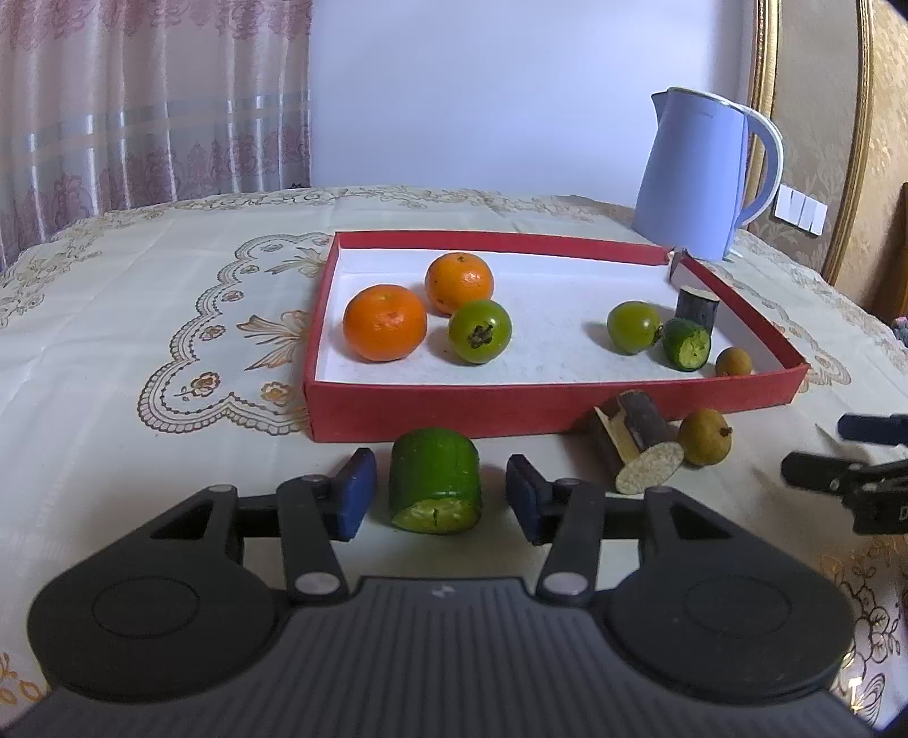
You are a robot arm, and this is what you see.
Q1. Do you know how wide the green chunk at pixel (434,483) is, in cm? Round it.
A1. approx. 3 cm

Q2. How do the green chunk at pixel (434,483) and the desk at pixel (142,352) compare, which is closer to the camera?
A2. the green chunk

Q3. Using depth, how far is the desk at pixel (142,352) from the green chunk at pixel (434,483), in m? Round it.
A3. approx. 0.21 m

